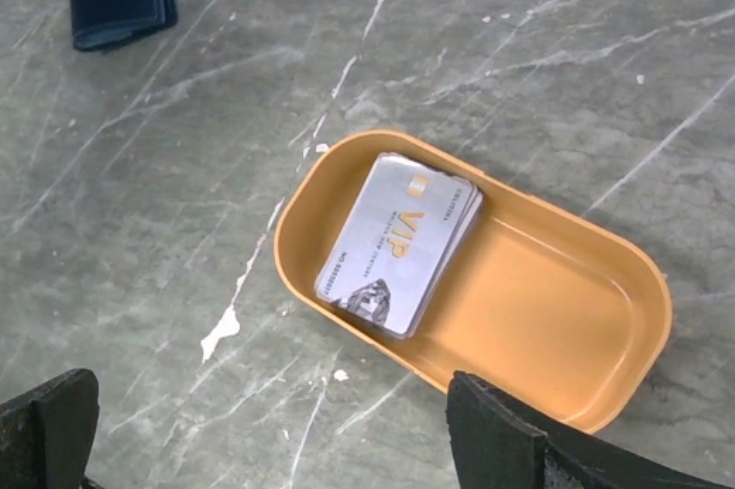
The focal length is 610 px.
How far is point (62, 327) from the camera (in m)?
0.43
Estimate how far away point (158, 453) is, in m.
0.38
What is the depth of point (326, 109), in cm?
38.7
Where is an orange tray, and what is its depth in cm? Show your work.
Position in the image: (546, 313)
Edge pixels: (424, 380), (516, 191)
Apparent size = sqrt((516 - 424)^2 + (380 - 191)^2) = 210 px
Real size: about 10.7 cm
Distance from the camera = focal length * real size / apparent size = 610 * 10.7 / 210 = 31.1 cm
